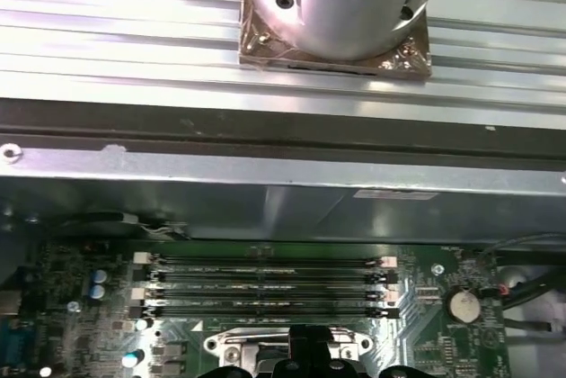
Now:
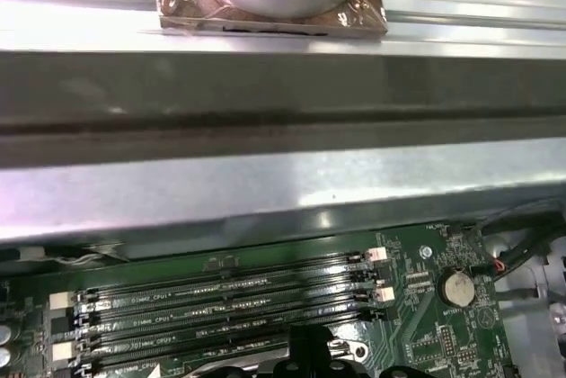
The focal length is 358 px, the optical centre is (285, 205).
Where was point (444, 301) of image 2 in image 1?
[449, 315]
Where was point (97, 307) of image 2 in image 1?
[164, 269]
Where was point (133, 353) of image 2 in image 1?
[184, 308]
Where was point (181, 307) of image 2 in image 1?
[224, 279]
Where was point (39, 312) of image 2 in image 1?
[124, 266]
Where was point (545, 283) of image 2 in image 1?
[564, 320]
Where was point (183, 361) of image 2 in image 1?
[220, 322]
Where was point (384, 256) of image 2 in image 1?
[394, 264]
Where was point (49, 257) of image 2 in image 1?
[140, 224]
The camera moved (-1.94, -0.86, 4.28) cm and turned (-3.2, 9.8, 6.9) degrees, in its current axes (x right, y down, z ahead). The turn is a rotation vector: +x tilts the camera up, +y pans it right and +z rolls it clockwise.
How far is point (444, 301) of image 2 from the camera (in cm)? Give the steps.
Same point in image 1: (449, 315)
Lens distortion: small
Without the rotation = (449, 315) rotated by (3.2, -9.8, -6.9) degrees = (388, 272)
Disparity in x = 388 − 444 = -56 px
Pixels from centre = 388 − 285 = 103 px
Depth = (focal length × move right − pixels from centre × move ahead) / disparity = (358 × (-1.94) − 103 × 4.28) / (-56) = (-694.52 − 440.84) / (-56) = -1135.36 / (-56) = 20.3 cm
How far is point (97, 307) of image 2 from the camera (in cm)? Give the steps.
Same point in image 1: (164, 269)
Lens distortion: small
Without the rotation = (164, 269) rotated by (3.2, -9.8, -6.9) degrees = (101, 271)
Disparity in y = 271 − 307 = -36 px
Pixels from centre = 271 − 205 = 66 px
Depth = (focal length × move down − pixels from centre × move ahead) / disparity = (358 × (-0.86) − 66 × 4.28) / (-36) = (-307.88 − 282.48) / (-36) = -590.36 / (-36) = 16.4 cm
